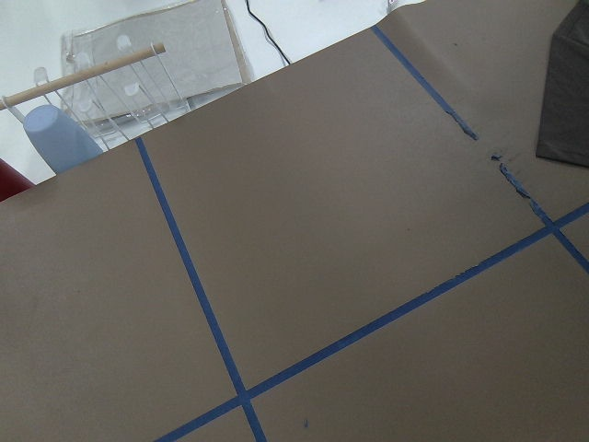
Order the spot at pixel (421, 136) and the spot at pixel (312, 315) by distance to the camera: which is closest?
the spot at pixel (312, 315)

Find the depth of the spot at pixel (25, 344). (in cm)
51.8 centimeters

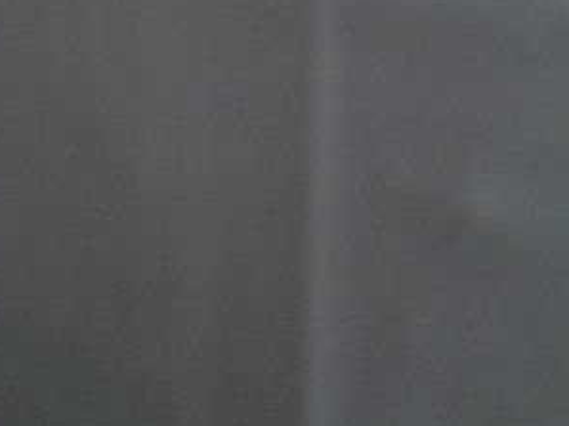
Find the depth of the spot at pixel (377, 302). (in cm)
24.2 centimeters

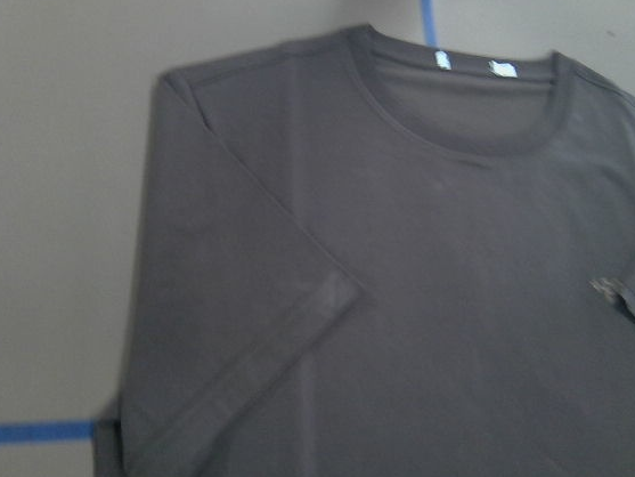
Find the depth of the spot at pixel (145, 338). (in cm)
29.5 centimeters

